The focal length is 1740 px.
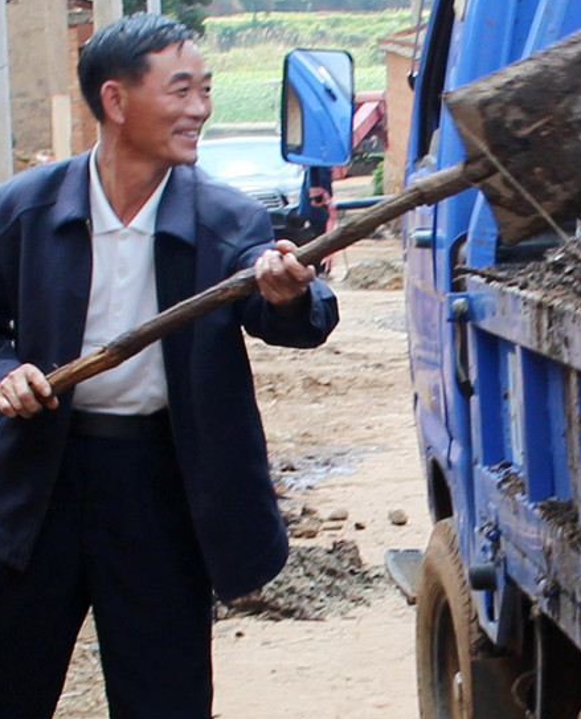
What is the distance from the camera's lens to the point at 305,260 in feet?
10.5

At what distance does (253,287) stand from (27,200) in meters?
0.60

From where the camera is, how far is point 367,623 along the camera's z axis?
7.02 meters

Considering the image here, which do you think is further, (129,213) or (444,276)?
(444,276)

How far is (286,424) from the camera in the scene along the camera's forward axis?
485 inches

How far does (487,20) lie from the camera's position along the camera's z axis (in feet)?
14.4

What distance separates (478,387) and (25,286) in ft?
3.42

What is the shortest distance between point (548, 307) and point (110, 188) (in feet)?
3.29

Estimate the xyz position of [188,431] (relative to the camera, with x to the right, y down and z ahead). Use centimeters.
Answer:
(-20, 14, 345)

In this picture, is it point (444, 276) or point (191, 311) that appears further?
point (444, 276)

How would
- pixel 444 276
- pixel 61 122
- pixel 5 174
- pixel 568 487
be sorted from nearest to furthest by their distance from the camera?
pixel 568 487
pixel 444 276
pixel 5 174
pixel 61 122

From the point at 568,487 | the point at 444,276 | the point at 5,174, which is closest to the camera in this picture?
the point at 568,487

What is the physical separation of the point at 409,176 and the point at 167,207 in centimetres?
195

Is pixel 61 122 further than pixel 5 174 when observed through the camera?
Yes

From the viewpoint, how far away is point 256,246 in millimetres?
3527

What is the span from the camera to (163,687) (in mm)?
3538

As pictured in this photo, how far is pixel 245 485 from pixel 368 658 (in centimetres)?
317

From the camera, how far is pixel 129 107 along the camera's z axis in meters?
3.49

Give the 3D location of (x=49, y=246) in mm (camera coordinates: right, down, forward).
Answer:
(-486, -227, 3527)

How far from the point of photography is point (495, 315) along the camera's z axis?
11.9 ft

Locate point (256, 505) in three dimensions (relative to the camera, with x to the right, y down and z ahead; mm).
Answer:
(-69, 293, 3500)

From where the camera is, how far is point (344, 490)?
9.82m

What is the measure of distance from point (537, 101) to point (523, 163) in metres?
0.12
